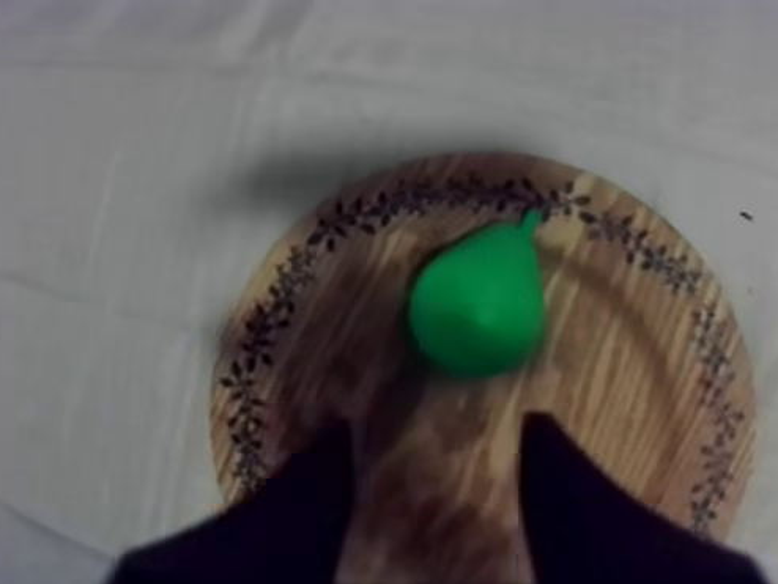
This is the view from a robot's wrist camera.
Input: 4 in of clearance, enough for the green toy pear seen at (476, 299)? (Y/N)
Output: Y
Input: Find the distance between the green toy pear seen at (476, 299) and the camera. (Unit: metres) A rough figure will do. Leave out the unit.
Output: 0.28
